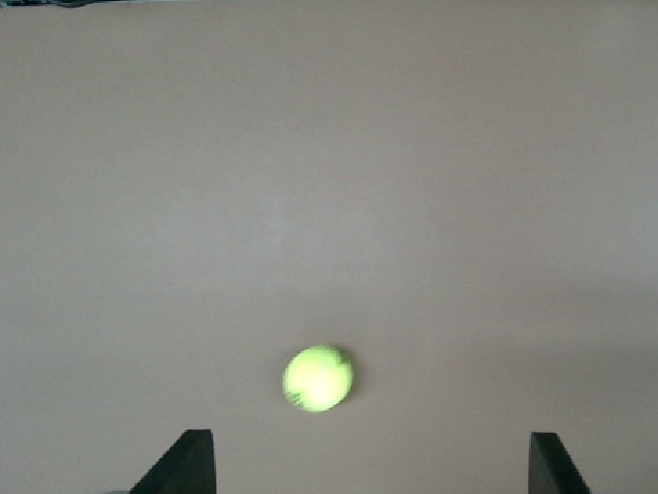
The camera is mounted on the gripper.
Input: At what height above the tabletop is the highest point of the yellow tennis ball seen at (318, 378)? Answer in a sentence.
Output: The top of the yellow tennis ball seen at (318, 378) is 5.9 cm above the tabletop.
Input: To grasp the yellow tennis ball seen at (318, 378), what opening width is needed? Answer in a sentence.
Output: The yellow tennis ball seen at (318, 378) is approximately 7.4 cm in width.
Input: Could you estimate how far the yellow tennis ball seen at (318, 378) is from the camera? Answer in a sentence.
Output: The depth of the yellow tennis ball seen at (318, 378) is 55.6 cm.
